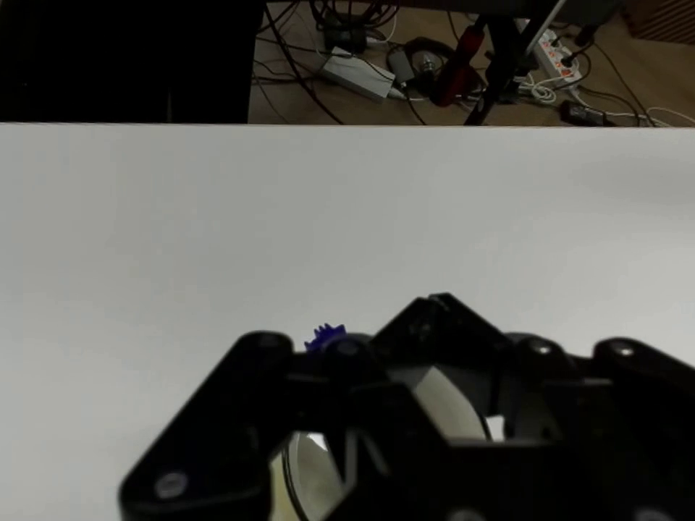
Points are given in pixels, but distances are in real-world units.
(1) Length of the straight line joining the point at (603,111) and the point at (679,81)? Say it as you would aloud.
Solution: Forty-two centimetres
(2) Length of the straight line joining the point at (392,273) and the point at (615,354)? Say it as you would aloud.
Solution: Twenty-five centimetres
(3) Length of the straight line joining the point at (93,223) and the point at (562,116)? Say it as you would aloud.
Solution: One hundred fifty-eight centimetres
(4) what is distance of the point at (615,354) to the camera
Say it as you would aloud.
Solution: Twelve centimetres
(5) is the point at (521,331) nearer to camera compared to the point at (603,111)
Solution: Yes
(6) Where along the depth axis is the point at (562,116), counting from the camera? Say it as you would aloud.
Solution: One hundred sixty-three centimetres
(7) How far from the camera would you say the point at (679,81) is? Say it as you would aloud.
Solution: One hundred eighty-six centimetres
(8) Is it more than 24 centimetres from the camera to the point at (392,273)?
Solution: Yes
